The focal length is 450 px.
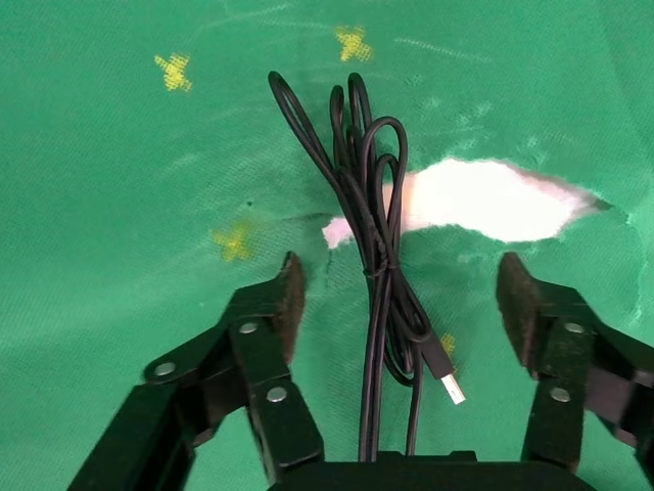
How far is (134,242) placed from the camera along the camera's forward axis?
18.1cm

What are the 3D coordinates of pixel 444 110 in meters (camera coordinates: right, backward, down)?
(0.046, -0.171, -0.052)

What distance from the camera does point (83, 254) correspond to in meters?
0.183

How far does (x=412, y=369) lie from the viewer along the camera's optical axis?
17.2cm

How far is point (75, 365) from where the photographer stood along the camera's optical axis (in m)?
0.186

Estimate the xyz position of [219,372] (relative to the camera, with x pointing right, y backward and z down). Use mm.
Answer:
(-25, -108, 30)

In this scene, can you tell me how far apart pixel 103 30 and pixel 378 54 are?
105 millimetres

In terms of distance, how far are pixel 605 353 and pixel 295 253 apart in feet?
0.367

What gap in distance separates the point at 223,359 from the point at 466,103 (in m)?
0.129

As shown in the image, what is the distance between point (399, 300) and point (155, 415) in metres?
0.099

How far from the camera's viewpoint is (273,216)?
0.177 m

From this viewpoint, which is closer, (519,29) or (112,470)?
(112,470)

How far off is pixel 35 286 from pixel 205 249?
0.068m

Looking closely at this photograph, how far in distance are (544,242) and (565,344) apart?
8.1cm

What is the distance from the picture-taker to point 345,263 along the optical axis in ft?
0.578

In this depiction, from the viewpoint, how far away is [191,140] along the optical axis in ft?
0.583

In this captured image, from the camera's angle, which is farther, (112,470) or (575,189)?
(575,189)

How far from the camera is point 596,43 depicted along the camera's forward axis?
16.5 centimetres

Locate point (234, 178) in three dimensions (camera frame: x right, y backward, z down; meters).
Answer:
(-0.035, -0.177, -0.026)

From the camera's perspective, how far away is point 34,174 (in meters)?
0.182
